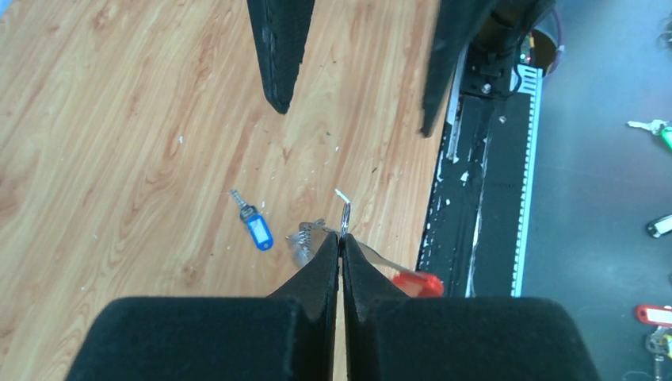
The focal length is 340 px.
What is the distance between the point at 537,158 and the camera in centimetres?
47.4

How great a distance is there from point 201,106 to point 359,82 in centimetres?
23.2

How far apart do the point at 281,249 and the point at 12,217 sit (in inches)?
14.08

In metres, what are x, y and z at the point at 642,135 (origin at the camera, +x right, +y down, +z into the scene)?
(0.432, -0.084, 0.487)

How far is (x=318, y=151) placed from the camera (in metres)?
0.474

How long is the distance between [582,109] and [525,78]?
0.301ft

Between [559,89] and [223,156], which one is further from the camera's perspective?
[559,89]

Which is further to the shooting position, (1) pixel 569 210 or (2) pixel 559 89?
(2) pixel 559 89

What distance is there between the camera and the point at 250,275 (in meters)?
0.427

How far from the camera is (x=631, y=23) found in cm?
54.2

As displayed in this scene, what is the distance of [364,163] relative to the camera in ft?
1.542

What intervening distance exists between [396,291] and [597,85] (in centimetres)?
59.7

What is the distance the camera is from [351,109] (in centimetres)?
49.3

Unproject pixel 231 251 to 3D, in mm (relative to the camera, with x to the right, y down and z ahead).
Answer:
(-140, 73, 435)

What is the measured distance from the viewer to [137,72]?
19.93 inches

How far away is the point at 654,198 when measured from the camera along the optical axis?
460 millimetres

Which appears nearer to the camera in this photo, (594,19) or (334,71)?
(334,71)

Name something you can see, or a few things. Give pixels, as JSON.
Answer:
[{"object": "small metal ring", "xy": [305, 236]}]
